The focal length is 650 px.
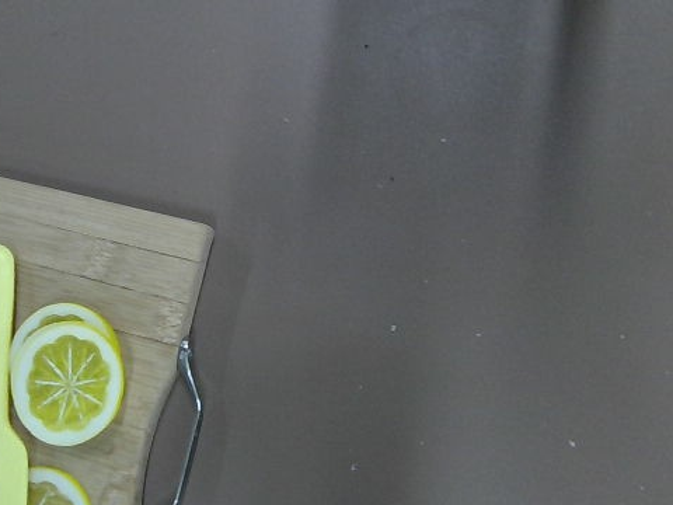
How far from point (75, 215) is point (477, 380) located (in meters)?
0.23

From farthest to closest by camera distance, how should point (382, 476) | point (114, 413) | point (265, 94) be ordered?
point (265, 94)
point (382, 476)
point (114, 413)

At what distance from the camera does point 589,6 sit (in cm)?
35.2

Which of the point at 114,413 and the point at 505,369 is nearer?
the point at 114,413

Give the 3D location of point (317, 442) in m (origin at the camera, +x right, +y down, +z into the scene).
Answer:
(-0.010, 0.099, 0.340)

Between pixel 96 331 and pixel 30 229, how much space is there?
0.07 metres

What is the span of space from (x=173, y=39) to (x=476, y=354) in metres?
0.24

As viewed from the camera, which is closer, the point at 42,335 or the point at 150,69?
the point at 42,335

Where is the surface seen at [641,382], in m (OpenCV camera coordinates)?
(0.150, 0.064, 0.333)

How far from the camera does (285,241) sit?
35.0 centimetres

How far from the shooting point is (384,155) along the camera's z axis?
0.35 meters

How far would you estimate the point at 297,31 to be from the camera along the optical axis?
0.36 m

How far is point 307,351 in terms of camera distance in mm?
344

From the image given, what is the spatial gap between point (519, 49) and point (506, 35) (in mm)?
10

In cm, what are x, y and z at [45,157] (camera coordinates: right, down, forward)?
(-16.8, -5.5, 36.4)

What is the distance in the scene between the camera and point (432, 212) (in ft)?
1.14

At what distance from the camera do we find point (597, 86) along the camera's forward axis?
1.140ft

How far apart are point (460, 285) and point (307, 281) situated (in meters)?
0.08

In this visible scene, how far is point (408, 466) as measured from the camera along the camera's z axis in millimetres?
336

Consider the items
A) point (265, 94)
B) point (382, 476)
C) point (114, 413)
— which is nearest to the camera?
point (114, 413)

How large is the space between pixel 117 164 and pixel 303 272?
0.405ft

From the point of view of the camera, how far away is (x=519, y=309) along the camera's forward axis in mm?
340

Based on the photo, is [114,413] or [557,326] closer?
[114,413]
